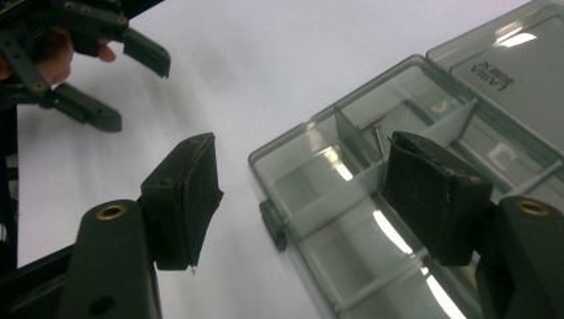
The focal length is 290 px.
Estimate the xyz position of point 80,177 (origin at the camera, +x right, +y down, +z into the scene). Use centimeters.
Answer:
(-18.9, 1.7, 26.9)

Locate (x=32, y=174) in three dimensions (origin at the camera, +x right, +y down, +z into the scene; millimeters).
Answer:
(-251, 16, 290)

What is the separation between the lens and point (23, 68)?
0.179 meters

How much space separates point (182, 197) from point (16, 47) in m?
0.196

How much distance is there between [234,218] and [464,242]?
6.16 inches

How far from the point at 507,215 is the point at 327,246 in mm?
126

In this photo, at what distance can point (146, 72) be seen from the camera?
0.320m

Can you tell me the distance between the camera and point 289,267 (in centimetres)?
18.1

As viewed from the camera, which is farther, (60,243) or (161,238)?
(60,243)

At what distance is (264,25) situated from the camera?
306 millimetres

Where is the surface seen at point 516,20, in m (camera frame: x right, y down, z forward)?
(0.177, -0.105, 0.216)

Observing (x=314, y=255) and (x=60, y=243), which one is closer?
(x=314, y=255)

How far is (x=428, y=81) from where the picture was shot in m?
0.197

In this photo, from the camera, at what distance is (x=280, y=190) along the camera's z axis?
0.208m

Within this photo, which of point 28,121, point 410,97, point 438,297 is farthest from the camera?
point 28,121

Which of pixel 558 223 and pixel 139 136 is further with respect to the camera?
pixel 139 136

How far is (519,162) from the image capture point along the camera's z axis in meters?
0.175

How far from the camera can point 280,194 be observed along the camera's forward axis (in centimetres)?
20.6

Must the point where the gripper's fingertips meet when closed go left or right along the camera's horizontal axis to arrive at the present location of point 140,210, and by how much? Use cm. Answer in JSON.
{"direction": "left", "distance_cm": 4.4}

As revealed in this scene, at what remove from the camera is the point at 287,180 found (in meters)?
0.210

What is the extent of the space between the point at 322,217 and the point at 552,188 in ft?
0.432

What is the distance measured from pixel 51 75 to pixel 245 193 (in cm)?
16.9

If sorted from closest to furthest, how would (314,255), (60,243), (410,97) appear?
1. (314,255)
2. (410,97)
3. (60,243)

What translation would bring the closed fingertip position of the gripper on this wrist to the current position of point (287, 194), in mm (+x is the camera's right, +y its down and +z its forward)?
(-4, 18, 92)

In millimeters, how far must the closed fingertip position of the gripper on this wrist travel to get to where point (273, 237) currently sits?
78

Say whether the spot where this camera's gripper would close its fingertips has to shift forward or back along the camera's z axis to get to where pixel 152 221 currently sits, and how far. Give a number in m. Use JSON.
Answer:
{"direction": "back", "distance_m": 0.040}

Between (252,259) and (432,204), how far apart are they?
0.452 ft
